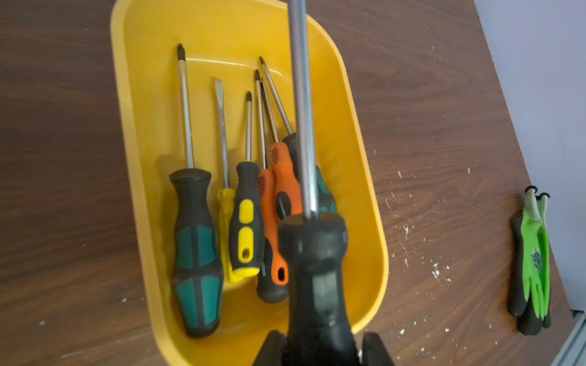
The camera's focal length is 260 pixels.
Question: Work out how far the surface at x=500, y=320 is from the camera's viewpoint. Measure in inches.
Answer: Approx. 14.4 in

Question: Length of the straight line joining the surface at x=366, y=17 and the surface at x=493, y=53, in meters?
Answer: Approx. 0.399 m

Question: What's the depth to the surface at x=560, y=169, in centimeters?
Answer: Approx. 47.5 cm

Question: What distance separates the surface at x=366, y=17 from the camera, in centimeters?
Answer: Approx. 38.1 cm

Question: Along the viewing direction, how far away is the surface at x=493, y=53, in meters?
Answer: Approx. 0.559 m

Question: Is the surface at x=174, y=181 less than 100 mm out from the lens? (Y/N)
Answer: N

